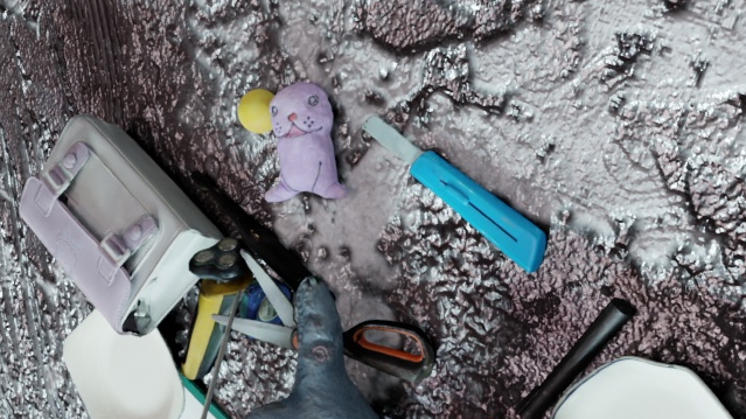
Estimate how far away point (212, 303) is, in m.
1.05
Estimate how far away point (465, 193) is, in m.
0.88
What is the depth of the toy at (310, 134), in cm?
96.9
